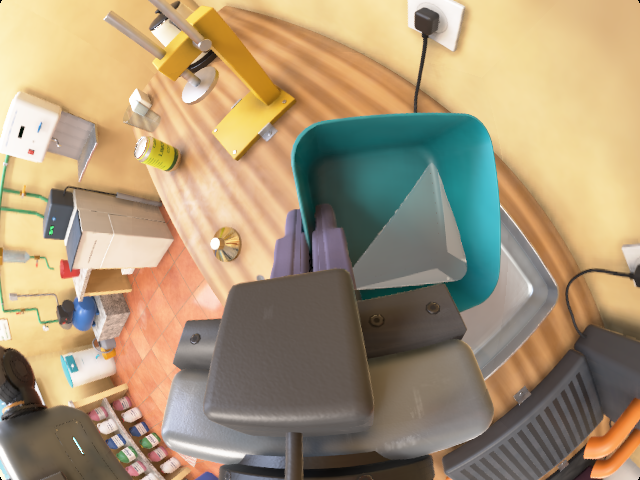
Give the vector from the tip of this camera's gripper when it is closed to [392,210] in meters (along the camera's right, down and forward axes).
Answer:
(0.065, -0.014, 0.034)

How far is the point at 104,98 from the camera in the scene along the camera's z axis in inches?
30.12

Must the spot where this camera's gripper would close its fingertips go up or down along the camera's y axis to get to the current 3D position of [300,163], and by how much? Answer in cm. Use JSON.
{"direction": "up", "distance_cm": 3.4}

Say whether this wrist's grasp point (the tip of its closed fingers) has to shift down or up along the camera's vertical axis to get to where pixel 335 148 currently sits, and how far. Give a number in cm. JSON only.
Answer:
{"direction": "up", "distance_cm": 5.5}

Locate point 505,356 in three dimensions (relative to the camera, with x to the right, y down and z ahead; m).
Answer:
(0.216, 0.136, 0.197)

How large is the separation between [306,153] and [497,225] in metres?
0.14

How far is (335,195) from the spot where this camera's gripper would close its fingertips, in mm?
41

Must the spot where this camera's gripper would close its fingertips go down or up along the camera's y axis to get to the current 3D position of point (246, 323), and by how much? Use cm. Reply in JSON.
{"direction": "down", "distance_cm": 2.8}

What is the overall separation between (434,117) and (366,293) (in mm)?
138

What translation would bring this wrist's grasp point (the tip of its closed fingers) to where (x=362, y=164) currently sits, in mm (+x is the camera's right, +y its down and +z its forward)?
(38, -50, 25)

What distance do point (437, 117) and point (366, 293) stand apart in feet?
0.46

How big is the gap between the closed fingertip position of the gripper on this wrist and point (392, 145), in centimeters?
9.2

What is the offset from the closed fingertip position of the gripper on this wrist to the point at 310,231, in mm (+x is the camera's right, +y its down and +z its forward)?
(-1, 6, -28)

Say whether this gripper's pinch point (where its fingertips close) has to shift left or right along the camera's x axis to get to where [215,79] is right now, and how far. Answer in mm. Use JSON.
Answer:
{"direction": "left", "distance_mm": 166}

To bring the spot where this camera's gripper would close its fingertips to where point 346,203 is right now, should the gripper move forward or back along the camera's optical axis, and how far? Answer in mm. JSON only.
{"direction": "forward", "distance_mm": 30}

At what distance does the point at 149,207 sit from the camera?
1.58m

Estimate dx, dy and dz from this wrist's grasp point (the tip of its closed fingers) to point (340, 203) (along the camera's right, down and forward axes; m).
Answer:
(0.021, -0.019, 0.030)

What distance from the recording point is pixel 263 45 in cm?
49.0

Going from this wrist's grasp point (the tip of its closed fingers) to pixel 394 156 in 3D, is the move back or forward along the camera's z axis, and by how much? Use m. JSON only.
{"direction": "forward", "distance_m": 0.026}

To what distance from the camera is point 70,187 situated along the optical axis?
34.42 inches
